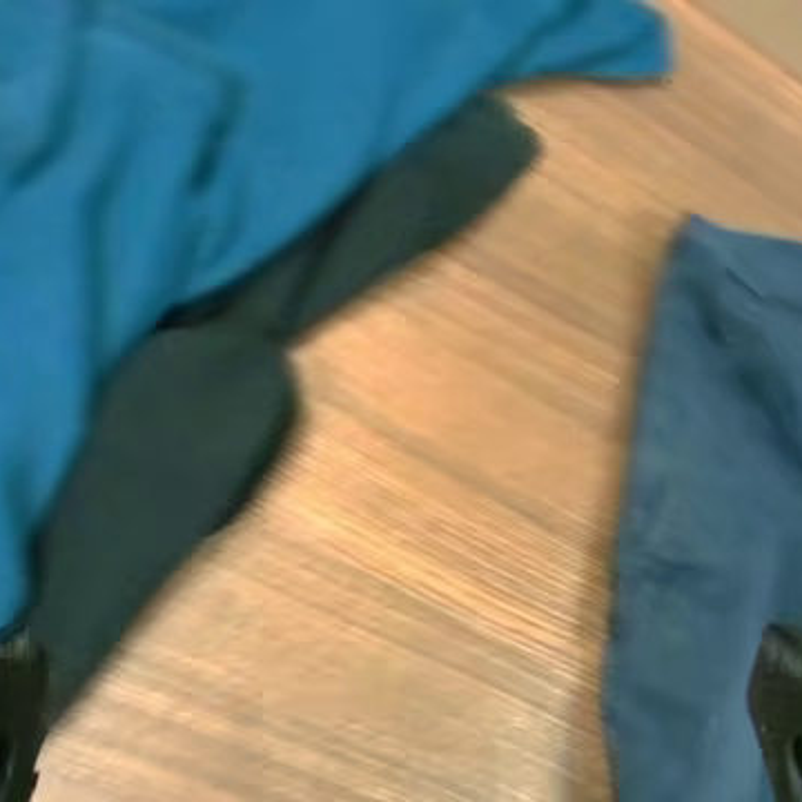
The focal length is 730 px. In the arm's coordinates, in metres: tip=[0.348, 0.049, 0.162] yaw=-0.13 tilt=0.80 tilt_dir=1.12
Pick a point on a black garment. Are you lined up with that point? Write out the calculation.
Black garment: at (186, 442)
Going straight down, the gripper lands at: (244, 634)
Gap right in the picture ≈ -0.027 m
Gap up in the picture ≈ 0.059 m
Picture right, in the arm's axes = (cos(yaw), sin(yaw)) = (cos(-0.13), sin(-0.13)) = (0.992, -0.130)
Picture up, in the arm's axes = (-sin(yaw), cos(yaw)) = (0.130, 0.992)
Move = gap right × picture right + gap up × picture up = -0.027 × (0.992, -0.130) + 0.059 × (0.130, 0.992) = (-0.019, 0.062) m
Goal = tip + move = (0.348, 0.049) + (-0.019, 0.062) = (0.329, 0.111) m
Length of the move = √((-0.019)² + 0.062²) = 0.065 m
Lined up (within 0.02 m)? 0.065 ≥ 0.02, so no
